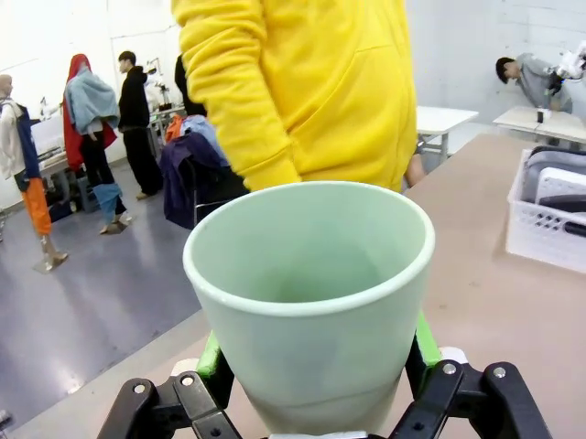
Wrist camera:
Query: Estimate the camera's range to the spot at pixel (362, 201).
Options: 0.12 metres | 0.17 metres | 0.08 metres | 0.06 metres
Result: 0.12 metres
Query: Work out whether the spot at pixel (50, 331) or the spot at pixel (63, 274) is the more distant one.
Options: the spot at pixel (50, 331) | the spot at pixel (63, 274)
Result: the spot at pixel (63, 274)
Query: Can you tell how far the spot at pixel (13, 280) is from the camera?
Options: 15.54 metres | 8.15 metres | 4.28 metres | 2.25 metres
Result: 2.25 metres
Query: Between the spot at pixel (400, 61) and the spot at pixel (422, 91), which is at greater depth?
Options: the spot at pixel (400, 61) | the spot at pixel (422, 91)
Result: the spot at pixel (422, 91)
Query: the depth at the spot at pixel (157, 33)?
Options: 4.35 metres | 2.26 metres | 8.39 metres | 16.19 metres
Result: 4.35 metres
